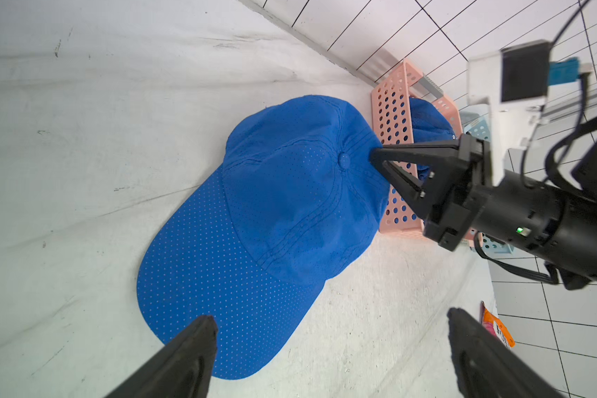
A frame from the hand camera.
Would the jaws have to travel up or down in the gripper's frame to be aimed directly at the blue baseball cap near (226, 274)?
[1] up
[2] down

[2]

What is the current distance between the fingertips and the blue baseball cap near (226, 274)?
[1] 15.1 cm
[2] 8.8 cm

[1]

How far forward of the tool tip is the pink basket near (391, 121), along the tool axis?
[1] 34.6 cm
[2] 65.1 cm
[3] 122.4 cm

[1]

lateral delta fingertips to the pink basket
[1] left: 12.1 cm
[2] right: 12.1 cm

[2]

